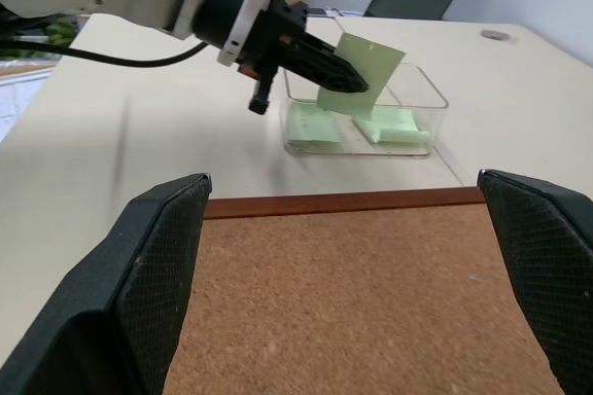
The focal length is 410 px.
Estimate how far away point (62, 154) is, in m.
0.343
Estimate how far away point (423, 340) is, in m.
0.218
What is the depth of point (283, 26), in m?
0.276
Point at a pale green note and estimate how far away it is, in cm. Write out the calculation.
Position in the image: (312, 122)
Edges: (288, 121), (335, 123)
Apparent span = √((335 − 288)² + (123 − 121)²) = 47 px
Real span ≈ 4.7 cm
Distance = focal length × real span / apparent span = 410 × 4.7 / 47 = 41.0 cm
